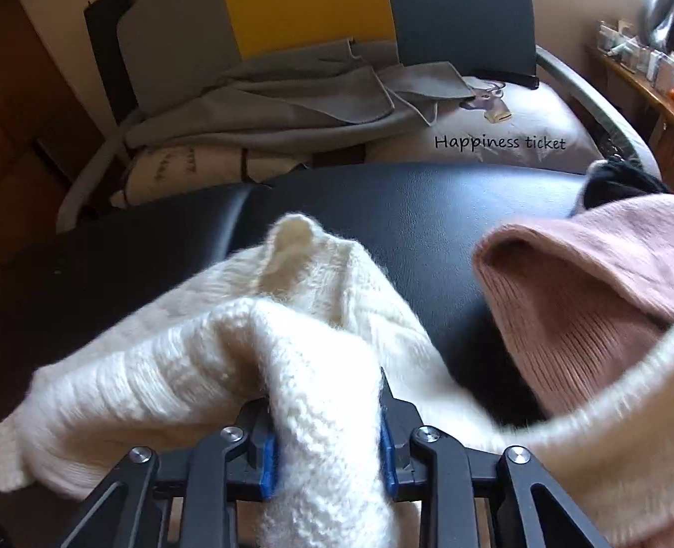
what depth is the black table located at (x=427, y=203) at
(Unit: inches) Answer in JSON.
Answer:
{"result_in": 10.4}
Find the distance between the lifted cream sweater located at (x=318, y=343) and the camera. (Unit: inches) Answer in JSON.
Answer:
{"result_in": 4.2}
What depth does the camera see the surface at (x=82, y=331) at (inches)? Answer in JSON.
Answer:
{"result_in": 10.3}
